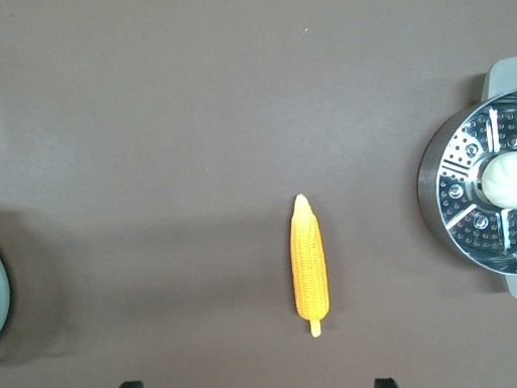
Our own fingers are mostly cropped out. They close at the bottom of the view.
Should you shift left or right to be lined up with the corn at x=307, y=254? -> right
